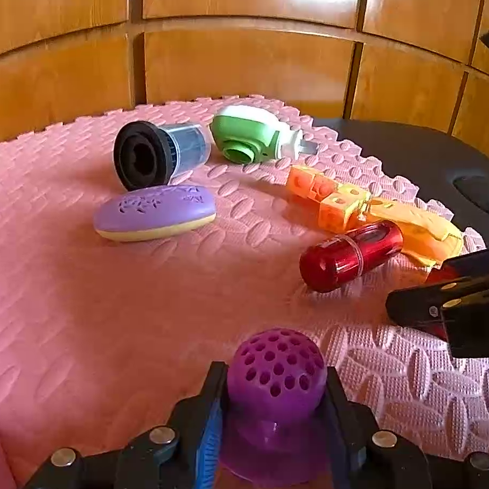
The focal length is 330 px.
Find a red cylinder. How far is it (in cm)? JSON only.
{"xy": [338, 259], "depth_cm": 16.0}
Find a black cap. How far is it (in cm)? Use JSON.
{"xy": [144, 150], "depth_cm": 20.9}
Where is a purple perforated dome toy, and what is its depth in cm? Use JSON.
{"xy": [275, 378], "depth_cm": 9.4}
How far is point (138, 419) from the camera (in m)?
0.115
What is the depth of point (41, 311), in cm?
14.4
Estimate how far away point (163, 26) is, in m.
0.339
